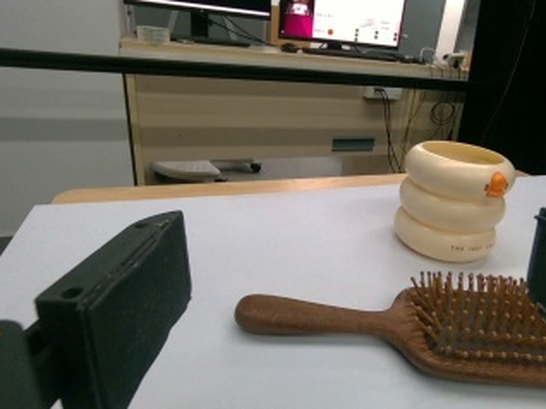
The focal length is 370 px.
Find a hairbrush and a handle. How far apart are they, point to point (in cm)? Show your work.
Hairbrush: at (464, 325), depth ≈ 23.5 cm
Handle: at (270, 315), depth ≈ 24.6 cm
Offset in the image plane ≈ 12.4 cm
Depth offset = 24.6 − 23.5 = 1.1 cm
Straight-line distance = √(offset in the image plane² + depth offset²) = √(12.4² + 1.1²) = 12.4 cm
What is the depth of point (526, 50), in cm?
126.6
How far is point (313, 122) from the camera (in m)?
1.58
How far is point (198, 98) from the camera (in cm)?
136.5
